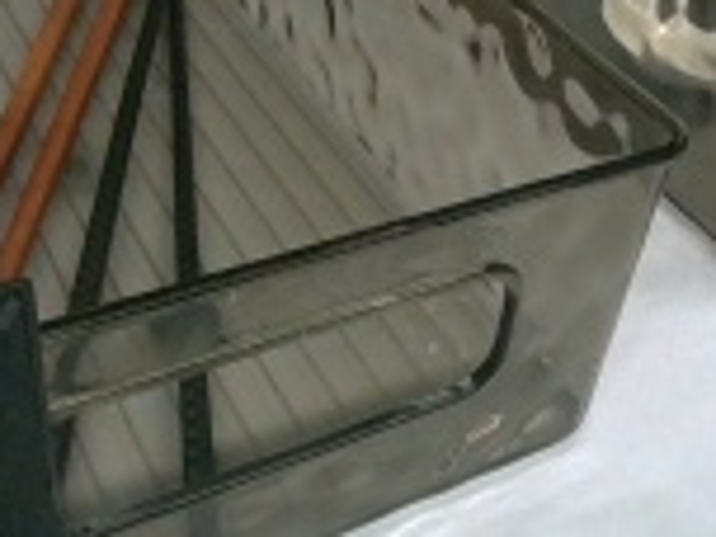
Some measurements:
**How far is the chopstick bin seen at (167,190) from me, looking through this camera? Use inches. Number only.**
10.8

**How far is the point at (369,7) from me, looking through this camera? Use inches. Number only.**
10.4

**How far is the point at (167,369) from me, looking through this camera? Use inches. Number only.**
5.8

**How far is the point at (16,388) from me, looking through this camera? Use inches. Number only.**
3.2

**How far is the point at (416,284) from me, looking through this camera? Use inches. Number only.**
6.2

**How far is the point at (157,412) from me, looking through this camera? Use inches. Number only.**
8.5

